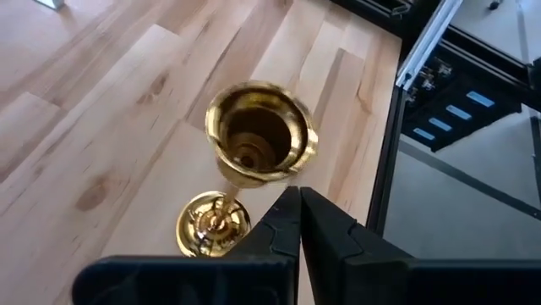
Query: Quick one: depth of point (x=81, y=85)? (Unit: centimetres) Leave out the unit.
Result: 27.5
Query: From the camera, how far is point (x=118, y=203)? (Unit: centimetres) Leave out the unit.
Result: 24.0
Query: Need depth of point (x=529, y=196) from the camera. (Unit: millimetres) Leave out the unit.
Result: 1628
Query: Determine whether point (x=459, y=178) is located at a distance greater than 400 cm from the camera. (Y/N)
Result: N.
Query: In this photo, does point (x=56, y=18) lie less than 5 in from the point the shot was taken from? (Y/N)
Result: N.
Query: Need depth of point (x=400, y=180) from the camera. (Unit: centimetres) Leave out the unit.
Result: 142.2
